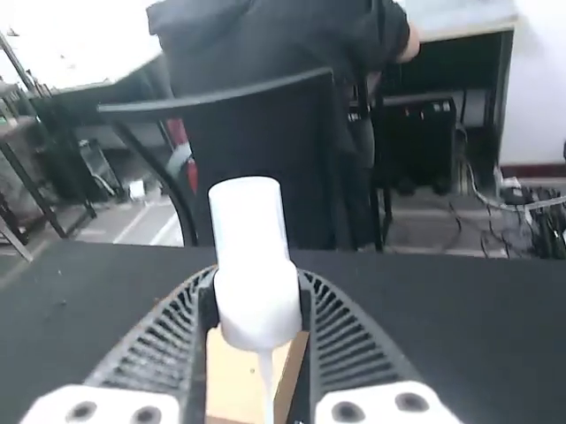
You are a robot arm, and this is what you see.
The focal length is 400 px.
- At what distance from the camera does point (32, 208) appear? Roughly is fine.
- 2.1 metres
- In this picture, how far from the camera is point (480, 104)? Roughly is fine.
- 1.4 metres
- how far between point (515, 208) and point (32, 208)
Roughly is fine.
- 2.2 metres
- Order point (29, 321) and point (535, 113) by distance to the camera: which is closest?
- Point (29, 321)
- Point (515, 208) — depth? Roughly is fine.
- 1.3 metres
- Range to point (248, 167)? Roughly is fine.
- 0.8 metres
